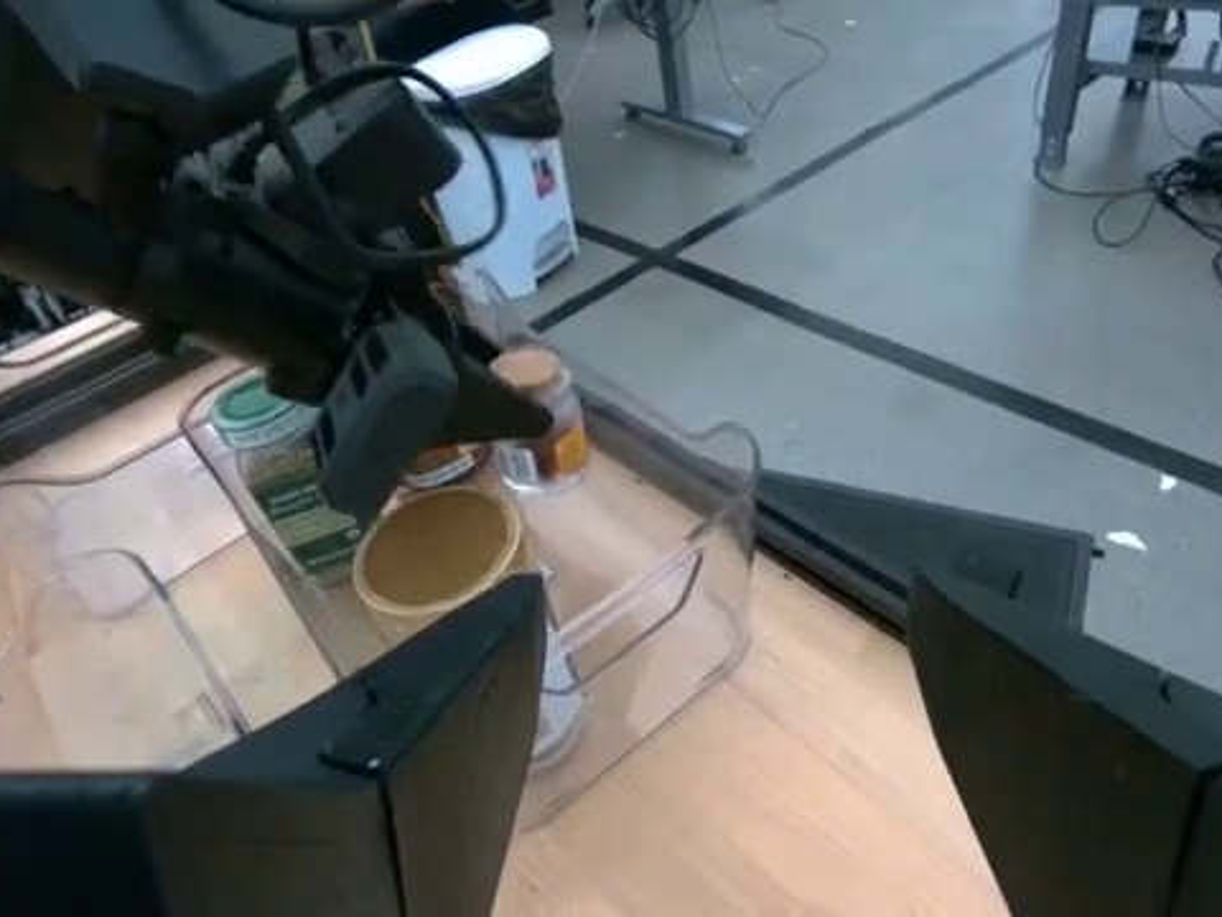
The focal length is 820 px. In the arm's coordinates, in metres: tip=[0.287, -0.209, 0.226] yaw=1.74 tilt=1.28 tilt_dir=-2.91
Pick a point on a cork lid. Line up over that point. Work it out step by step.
Cork lid: at (530, 368)
Spot straight below the gripper: below the image
Error right in the image ≈ -0.077 m
Error up in the image ≈ 0.225 m
Image right, in the arm's axes = (cos(yaw), sin(yaw)) = (cos(1.74), sin(1.74)) = (-0.168, 0.986)
Image up, in the arm's axes = (-sin(yaw), cos(yaw)) = (-0.986, -0.168)
Move = error right * image right + error up * image up = -0.077 * (-0.168, 0.986) + 0.225 * (-0.986, -0.168) = (-0.209, -0.114) m
Target = tip + move = (0.287, -0.209) + (-0.209, -0.114) = (0.078, -0.323) m
Distance to move = sqrt((-0.209)^2 + (-0.114)^2) = 0.238 m
Lined up to begin with (within 0.02 m)? 0.238 >= 0.02, so no
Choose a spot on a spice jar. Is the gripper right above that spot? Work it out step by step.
Spice jar: at (543, 462)
Spot straight below the gripper: below the image
Error right in the image ≈ -0.080 m
Error up in the image ≈ 0.210 m
Image right, in the arm's axes = (cos(yaw), sin(yaw)) = (cos(1.74), sin(1.74)) = (-0.168, 0.986)
Image up, in the arm's axes = (-sin(yaw), cos(yaw)) = (-0.986, -0.168)
Move = error right * image right + error up * image up = -0.080 * (-0.168, 0.986) + 0.210 * (-0.986, -0.168) = (-0.194, -0.114) m
Target = tip + move = (0.287, -0.209) + (-0.194, -0.114) = (0.093, -0.323) m
Distance to move = sqrt((-0.194)^2 + (-0.114)^2) = 0.225 m
Lined up (within 0.02 m)? 0.225 >= 0.02, so no
